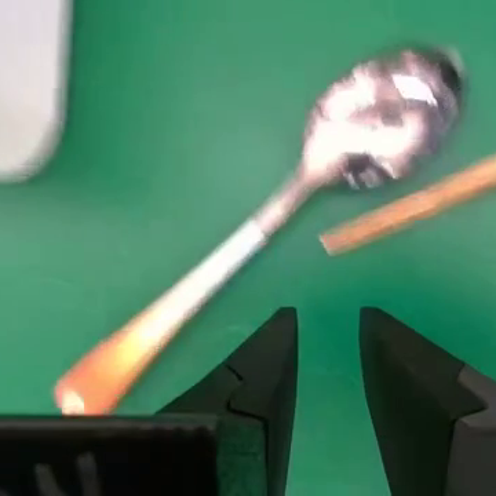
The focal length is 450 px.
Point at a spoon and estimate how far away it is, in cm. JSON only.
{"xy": [385, 112], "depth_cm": 13.2}
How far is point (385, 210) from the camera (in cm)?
13.8
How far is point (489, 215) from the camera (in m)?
0.132
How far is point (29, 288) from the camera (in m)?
0.160
